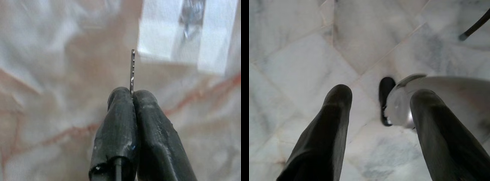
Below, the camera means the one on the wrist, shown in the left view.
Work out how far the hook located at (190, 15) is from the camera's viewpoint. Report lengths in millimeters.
135 mm

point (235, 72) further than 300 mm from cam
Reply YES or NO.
NO

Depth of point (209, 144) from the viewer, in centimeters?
19.0 cm

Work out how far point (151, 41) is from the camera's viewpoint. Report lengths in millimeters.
136 mm

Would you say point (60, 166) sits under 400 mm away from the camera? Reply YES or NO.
YES

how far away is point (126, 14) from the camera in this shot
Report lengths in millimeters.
125 mm

